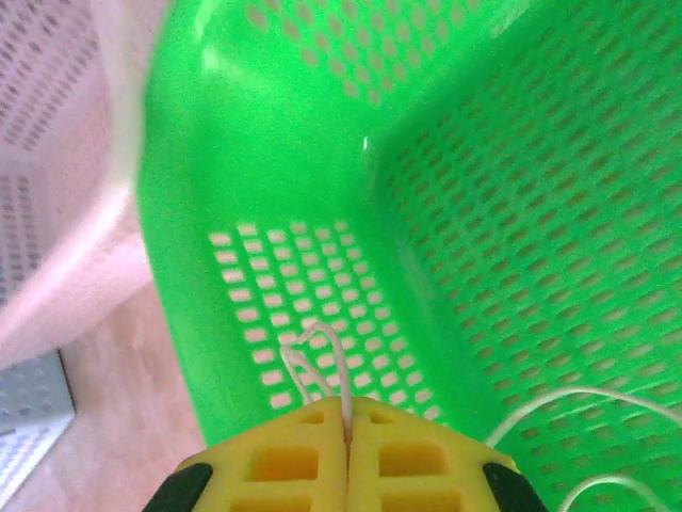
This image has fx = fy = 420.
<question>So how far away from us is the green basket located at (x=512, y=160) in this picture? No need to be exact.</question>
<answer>16 cm.</answer>
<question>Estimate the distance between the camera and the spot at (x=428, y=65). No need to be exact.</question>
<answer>17 cm.</answer>
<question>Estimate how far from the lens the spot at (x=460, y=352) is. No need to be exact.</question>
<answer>17 cm.</answer>
